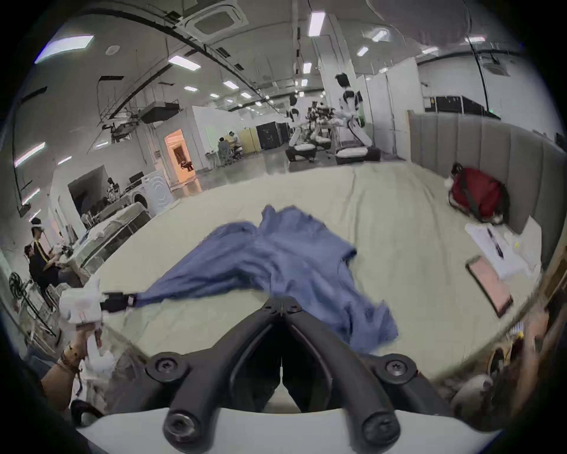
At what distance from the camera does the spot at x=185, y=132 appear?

Around 5675 millimetres

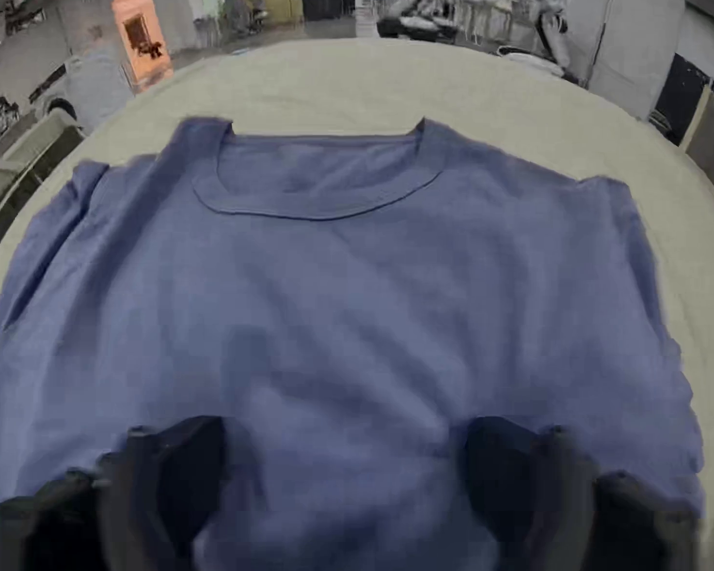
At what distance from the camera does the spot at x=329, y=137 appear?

Around 179 millimetres

